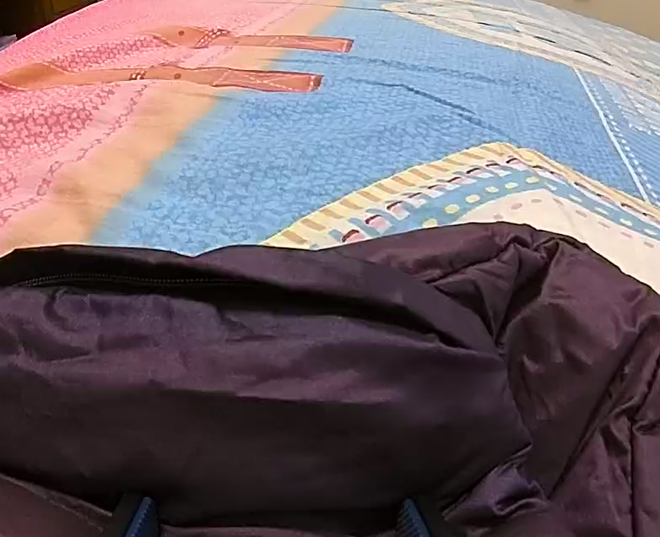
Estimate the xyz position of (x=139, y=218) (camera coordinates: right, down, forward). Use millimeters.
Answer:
(-75, -22, 198)

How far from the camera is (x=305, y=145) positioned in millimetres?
245

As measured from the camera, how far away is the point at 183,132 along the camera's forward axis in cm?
25.8

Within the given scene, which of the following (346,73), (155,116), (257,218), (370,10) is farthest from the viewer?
(370,10)

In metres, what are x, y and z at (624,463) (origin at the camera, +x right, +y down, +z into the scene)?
(0.076, 0.044, 0.109)

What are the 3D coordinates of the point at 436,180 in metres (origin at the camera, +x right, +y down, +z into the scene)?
(0.048, -0.041, 0.229)

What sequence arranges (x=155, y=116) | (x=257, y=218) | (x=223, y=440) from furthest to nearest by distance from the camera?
(x=155, y=116) → (x=257, y=218) → (x=223, y=440)

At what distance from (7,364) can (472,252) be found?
121 millimetres

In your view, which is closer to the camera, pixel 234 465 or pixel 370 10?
pixel 234 465

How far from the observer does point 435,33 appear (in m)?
0.468

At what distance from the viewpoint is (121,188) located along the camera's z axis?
21.6cm

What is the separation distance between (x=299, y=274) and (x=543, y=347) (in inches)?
2.56

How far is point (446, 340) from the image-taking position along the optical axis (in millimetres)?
109

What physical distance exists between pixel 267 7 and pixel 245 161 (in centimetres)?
38.9

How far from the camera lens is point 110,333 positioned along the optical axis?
4.17 inches

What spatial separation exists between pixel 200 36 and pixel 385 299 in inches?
15.68

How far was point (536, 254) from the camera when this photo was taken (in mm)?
139

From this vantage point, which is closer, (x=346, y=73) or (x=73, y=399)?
(x=73, y=399)

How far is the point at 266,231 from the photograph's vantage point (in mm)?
192

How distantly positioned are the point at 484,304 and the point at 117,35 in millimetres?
471

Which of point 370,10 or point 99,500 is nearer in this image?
point 99,500

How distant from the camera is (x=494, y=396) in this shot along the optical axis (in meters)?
0.104

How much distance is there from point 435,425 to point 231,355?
0.044 metres
